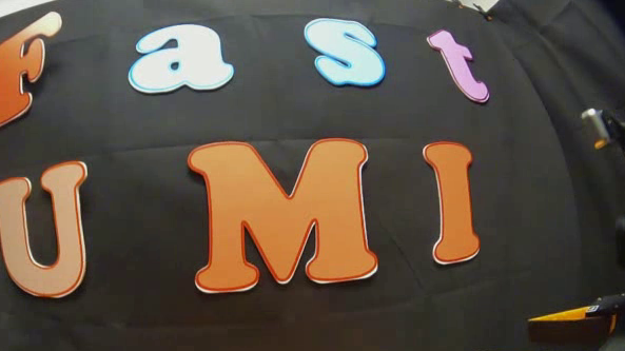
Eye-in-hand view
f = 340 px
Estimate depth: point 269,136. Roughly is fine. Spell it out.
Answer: Twenty-nine inches
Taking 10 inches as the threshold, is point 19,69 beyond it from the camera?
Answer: Yes
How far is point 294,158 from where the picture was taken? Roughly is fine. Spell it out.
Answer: Twenty-nine inches
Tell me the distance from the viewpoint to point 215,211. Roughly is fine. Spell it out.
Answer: Twenty-five inches
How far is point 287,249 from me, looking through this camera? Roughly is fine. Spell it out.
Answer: Twenty-six inches
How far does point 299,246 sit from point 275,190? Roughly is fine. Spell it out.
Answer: Five inches
